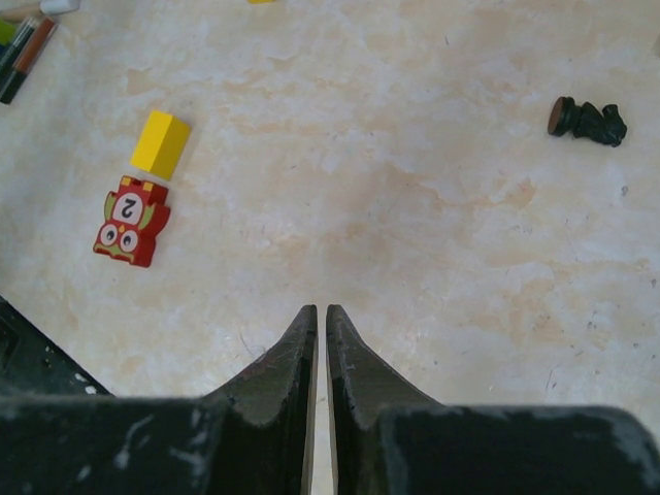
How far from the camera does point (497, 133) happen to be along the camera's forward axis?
11.63 inches

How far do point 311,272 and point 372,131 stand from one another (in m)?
0.112

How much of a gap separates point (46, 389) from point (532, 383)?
0.388 metres

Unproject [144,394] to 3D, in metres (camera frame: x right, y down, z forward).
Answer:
(-0.147, 0.117, 0.353)

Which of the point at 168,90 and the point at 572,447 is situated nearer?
the point at 572,447

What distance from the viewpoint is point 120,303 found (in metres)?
0.377

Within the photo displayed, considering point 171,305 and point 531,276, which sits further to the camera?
point 171,305

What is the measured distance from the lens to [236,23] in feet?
1.275

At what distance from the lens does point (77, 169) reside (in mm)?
423

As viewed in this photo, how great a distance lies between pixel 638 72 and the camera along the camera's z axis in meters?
0.272

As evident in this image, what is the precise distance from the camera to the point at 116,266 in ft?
1.265

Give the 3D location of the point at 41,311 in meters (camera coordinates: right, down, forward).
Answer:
(-0.264, 0.059, 0.406)

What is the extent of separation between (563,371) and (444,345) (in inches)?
2.72

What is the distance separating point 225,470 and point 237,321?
314mm

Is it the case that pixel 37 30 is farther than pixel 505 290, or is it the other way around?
pixel 37 30

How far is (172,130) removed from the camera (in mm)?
369

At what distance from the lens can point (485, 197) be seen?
0.291m
